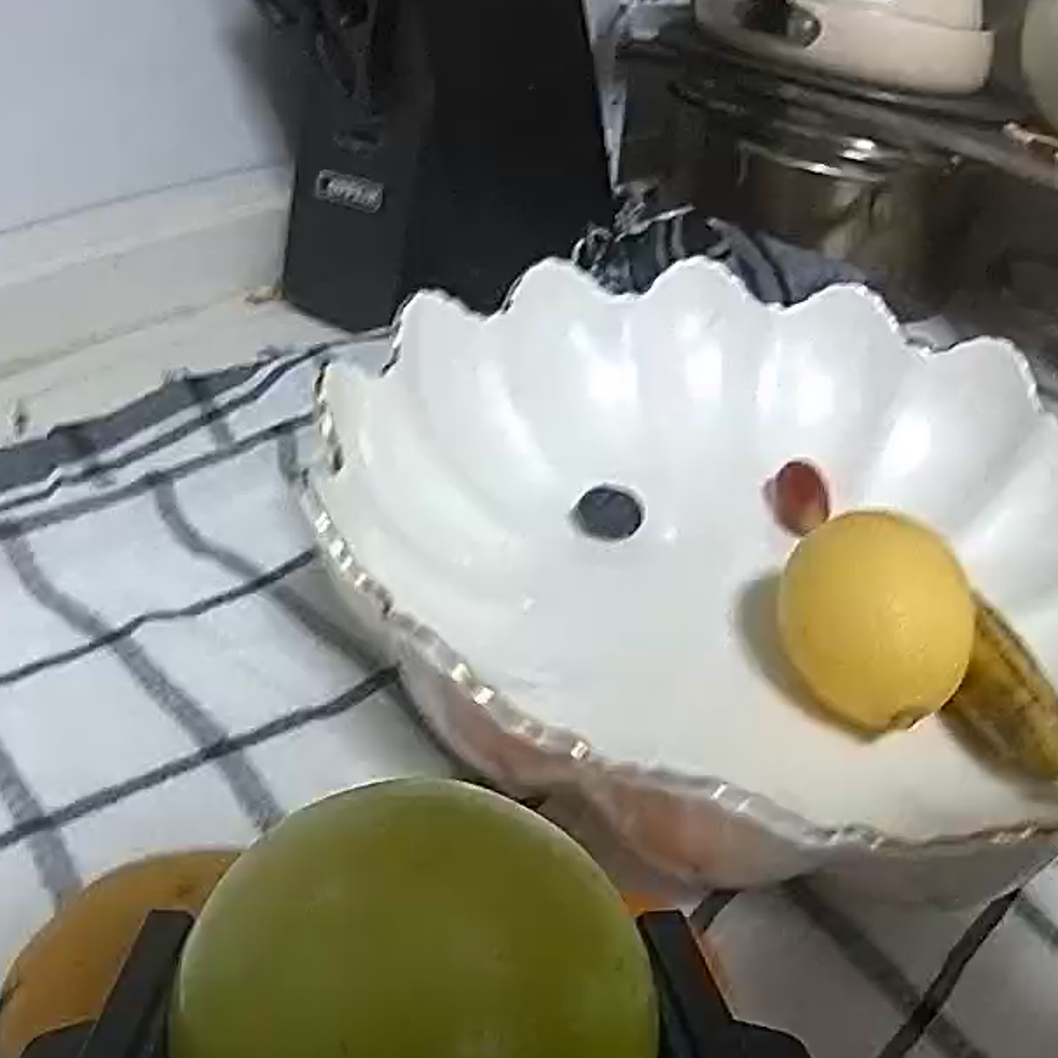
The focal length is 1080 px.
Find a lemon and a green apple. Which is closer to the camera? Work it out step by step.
Lemon: pixel (875, 606), depth ≈ 26.2 cm
Green apple: pixel (409, 992), depth ≈ 8.6 cm
Compare the depths: 8.6 < 26.2
Closer: green apple
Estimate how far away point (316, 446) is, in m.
0.291
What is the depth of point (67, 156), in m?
0.436
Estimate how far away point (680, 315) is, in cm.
38.7
